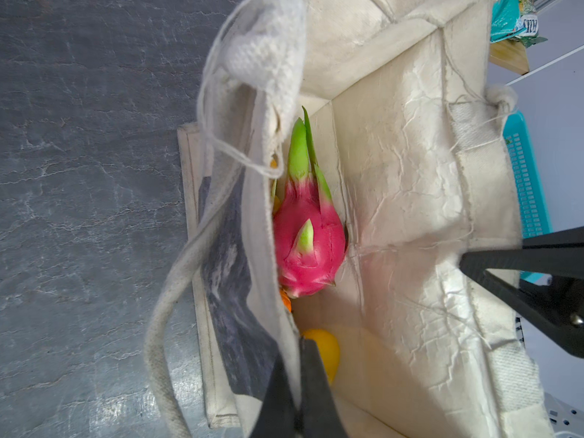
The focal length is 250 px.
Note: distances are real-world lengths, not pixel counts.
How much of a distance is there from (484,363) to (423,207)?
0.400 feet

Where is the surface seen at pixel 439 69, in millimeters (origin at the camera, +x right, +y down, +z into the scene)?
(108, -102, 179)

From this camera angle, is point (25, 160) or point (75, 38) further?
point (75, 38)

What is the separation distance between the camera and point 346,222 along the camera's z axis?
0.955 feet

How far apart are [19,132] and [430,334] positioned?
0.464 m

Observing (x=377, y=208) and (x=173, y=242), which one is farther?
(x=173, y=242)

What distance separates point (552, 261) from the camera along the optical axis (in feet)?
0.489

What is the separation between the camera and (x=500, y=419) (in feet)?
0.603

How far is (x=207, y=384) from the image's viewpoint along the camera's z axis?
1.053 ft

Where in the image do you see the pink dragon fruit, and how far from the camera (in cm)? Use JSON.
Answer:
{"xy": [308, 247], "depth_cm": 24.7}

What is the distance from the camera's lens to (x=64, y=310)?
27.0 cm

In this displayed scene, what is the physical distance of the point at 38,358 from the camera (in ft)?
0.843

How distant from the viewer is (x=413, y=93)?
19.8 cm

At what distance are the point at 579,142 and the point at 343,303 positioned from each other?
2.250 feet

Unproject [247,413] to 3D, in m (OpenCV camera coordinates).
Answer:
(-0.011, 0.047, 0.064)

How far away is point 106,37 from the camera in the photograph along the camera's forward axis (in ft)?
1.037

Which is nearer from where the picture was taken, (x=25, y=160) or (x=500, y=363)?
(x=500, y=363)

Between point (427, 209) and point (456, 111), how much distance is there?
2.90 inches
